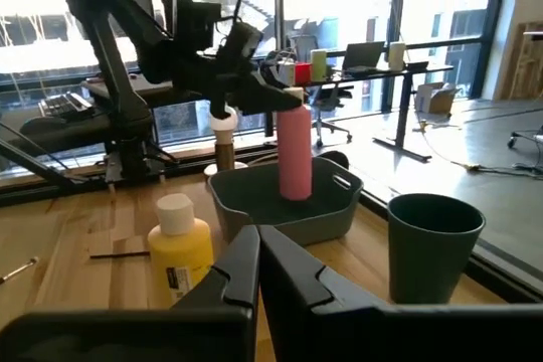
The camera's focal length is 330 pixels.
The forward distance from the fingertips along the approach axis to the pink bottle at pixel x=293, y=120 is 35.3 cm.
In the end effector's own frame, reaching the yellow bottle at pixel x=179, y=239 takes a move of 5.0 cm left, 7.1 cm down and 11.5 cm forward.
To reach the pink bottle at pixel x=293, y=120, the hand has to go right.
